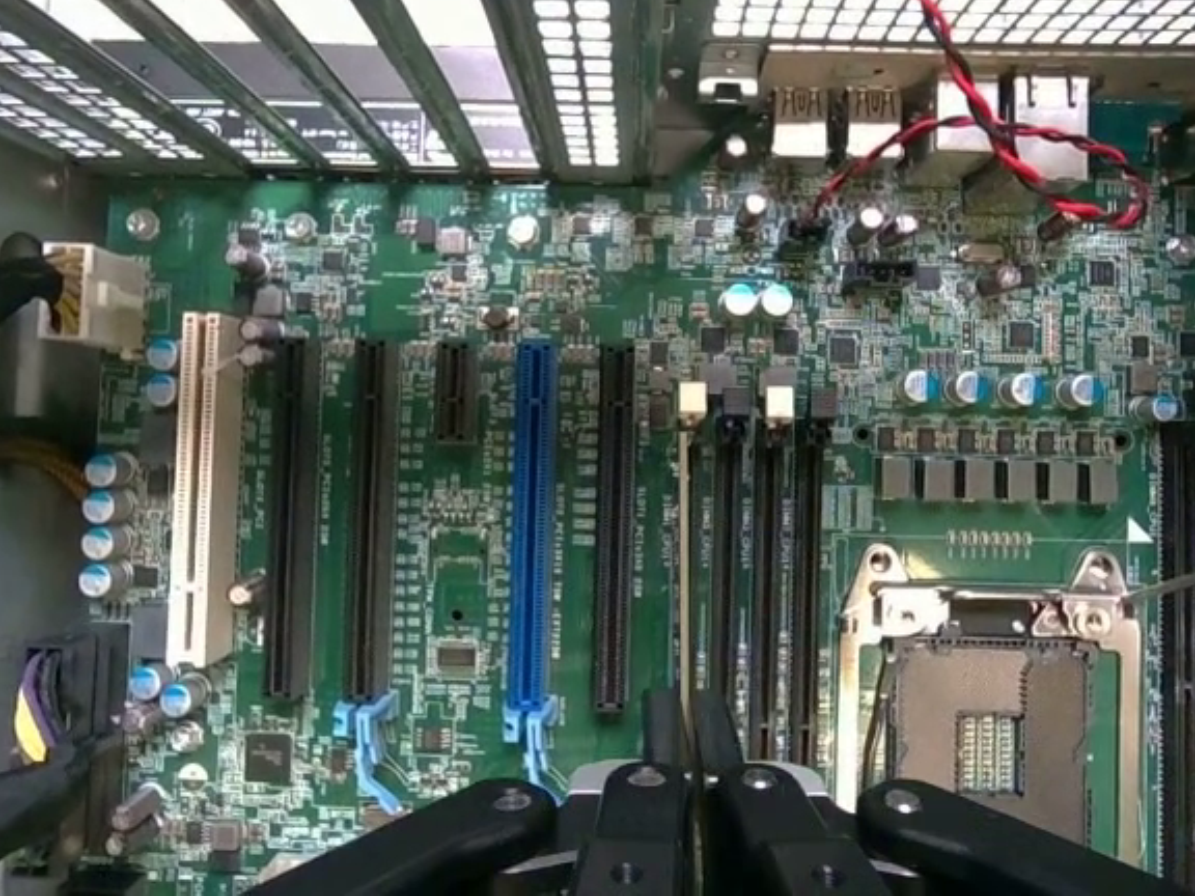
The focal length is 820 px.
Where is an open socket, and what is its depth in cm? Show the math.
Position in the image: (990, 720)
Opposite edges: (840, 700), (1142, 706)
Apparent size = √((1142 − 840)² + (706 − 700)²) = 302 px
Actual size ≈ 7.7 cm
Distance = focal length × actual size ÷ apparent size = 820 × 7.7 ÷ 302 = 20.9 cm
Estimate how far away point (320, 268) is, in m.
0.212
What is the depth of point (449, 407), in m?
0.205
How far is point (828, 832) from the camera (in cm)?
9.3
